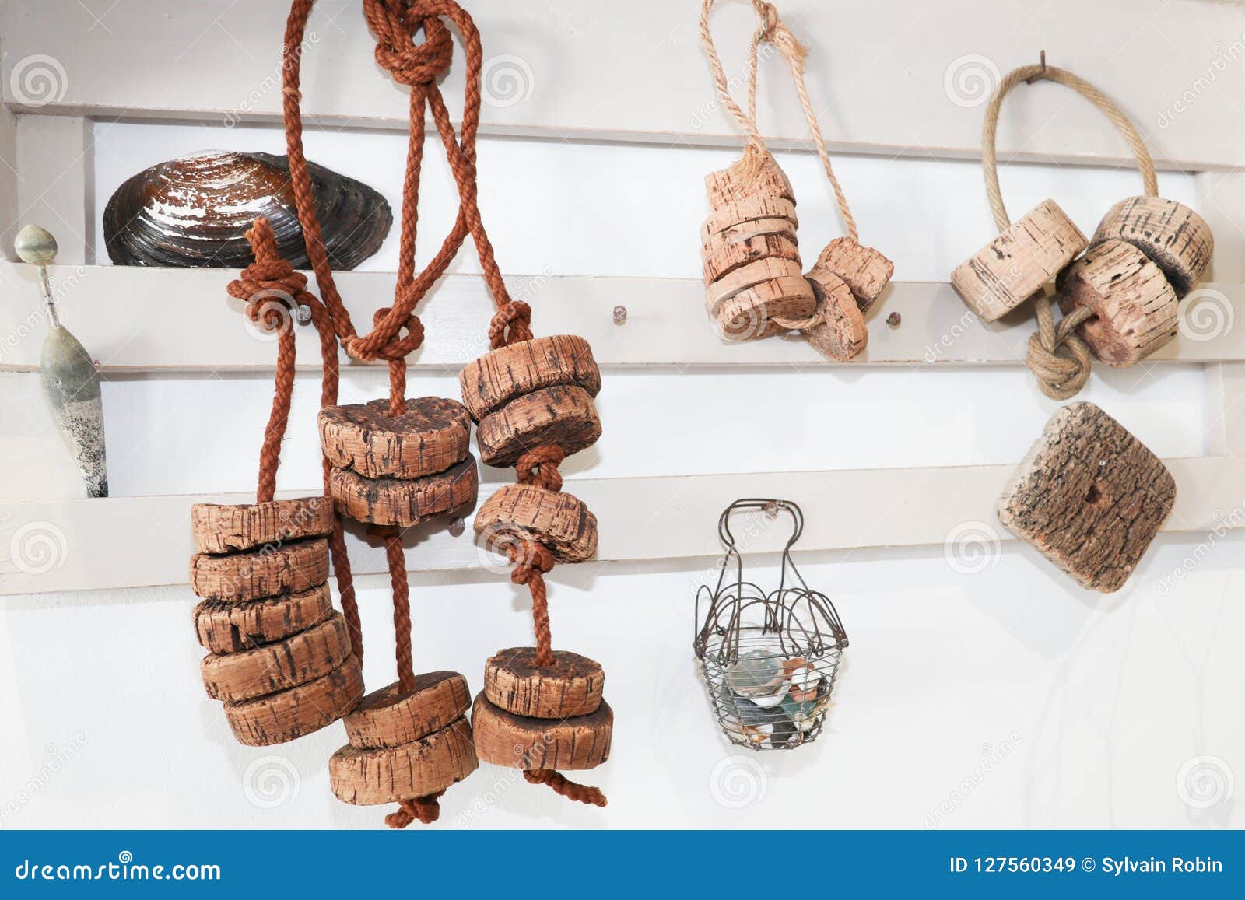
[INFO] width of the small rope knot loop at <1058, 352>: 4 centimetres
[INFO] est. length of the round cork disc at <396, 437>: 8 centimetres
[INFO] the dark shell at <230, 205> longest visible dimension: 16 centimetres
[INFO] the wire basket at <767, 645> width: 9 centimetres
